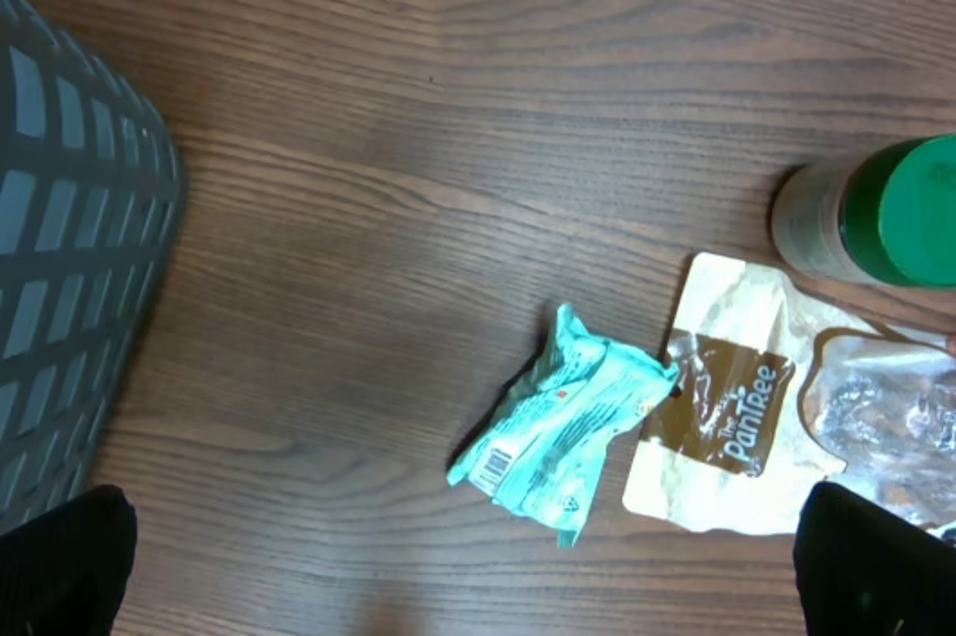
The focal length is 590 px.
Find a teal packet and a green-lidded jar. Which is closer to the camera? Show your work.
Teal packet: pixel (594, 384), depth ≈ 30.7 cm
Green-lidded jar: pixel (899, 215), depth ≈ 24.7 cm
Comparison: 24.7 < 30.7
Answer: green-lidded jar
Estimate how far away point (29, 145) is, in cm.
16.1
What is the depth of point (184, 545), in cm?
35.0
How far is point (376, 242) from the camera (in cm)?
32.8
